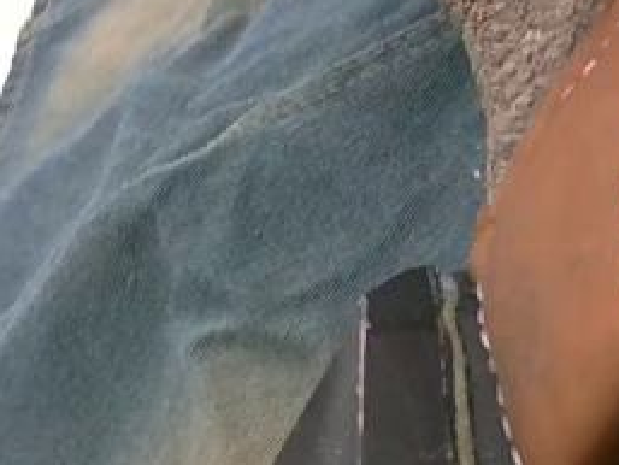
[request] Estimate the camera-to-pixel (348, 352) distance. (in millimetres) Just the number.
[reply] 71
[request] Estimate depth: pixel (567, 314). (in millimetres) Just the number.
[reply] 59
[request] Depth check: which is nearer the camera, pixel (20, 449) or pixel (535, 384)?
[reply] pixel (535, 384)
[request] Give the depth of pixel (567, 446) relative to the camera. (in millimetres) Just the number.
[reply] 57
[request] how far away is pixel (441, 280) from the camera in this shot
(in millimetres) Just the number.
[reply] 76
